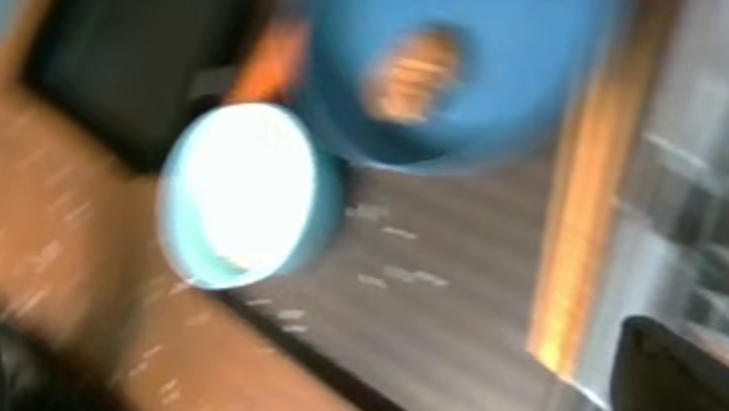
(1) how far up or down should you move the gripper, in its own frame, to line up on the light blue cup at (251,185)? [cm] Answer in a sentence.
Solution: The TCP, moving up or down in the end effector's frame to center on the light blue cup at (251,185), needs to go 17.5 centimeters down.
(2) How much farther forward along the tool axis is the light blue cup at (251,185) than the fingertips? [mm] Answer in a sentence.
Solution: Counting only the direction the gripper points, the light blue cup at (251,185) is ahead of the jaw tips by 357 millimeters.
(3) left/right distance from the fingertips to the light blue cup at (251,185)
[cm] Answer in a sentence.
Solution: The lateral shift required before the jaws line up with the light blue cup at (251,185) is 4.7 centimeters left.
